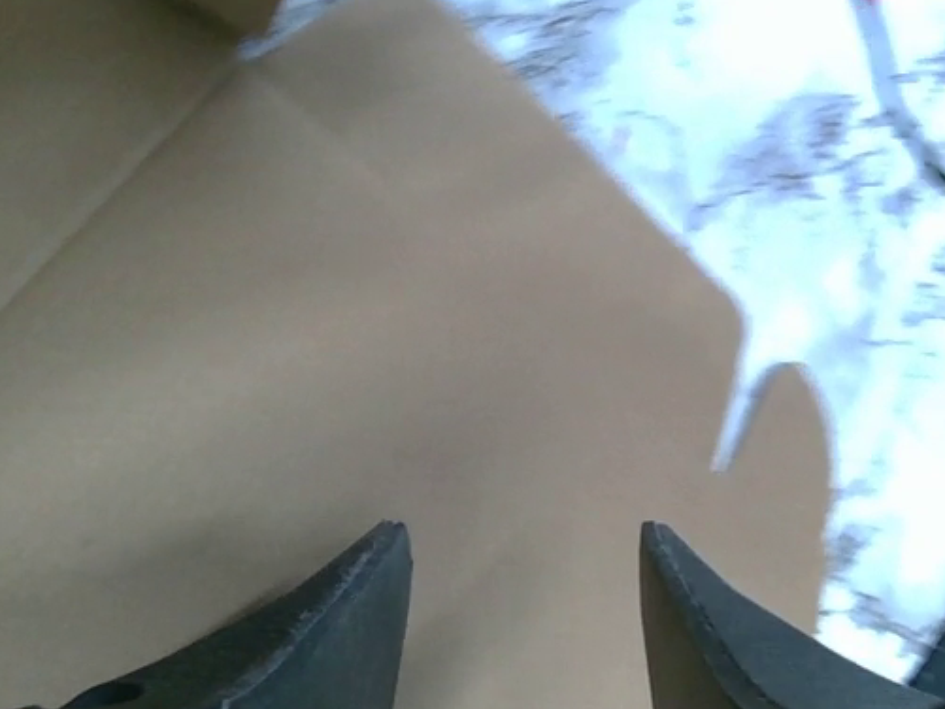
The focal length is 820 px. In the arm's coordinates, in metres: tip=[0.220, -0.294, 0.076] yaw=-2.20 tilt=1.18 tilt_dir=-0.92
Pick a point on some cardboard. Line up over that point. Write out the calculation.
Cardboard: pixel (202, 306)
Where the gripper would land: (381, 560)
Offset right in the image ≈ -0.047 m
Offset up in the image ≈ 0.054 m
Image right, in the arm's axes = (cos(yaw), sin(yaw)) = (cos(-2.20), sin(-2.20)) = (-0.589, -0.808)
Image up, in the arm's axes = (-sin(yaw), cos(yaw)) = (0.808, -0.589)
Move = offset right × image right + offset up × image up = -0.047 × (-0.589, -0.808) + 0.054 × (0.808, -0.589) = (0.071, 0.006) m
New position = tip + move = (0.220, -0.294) + (0.071, 0.006) = (0.291, -0.288) m
Distance to move = √(0.071² + 0.006²) = 0.071 m
Lined up already (within 0.02 m)? 0.071 ≥ 0.02, so no
